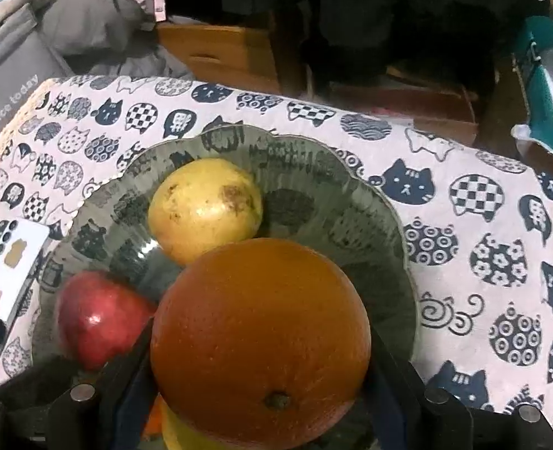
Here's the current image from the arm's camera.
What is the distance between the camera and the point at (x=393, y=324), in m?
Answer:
Approx. 0.16 m.
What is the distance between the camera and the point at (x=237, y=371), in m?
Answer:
Approx. 0.07 m.
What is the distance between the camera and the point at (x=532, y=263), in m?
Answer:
Approx. 0.17 m.
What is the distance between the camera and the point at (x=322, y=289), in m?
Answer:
Approx. 0.09 m.
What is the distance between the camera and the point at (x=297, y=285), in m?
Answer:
Approx. 0.08 m.
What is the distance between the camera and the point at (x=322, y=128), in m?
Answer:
Approx. 0.26 m.
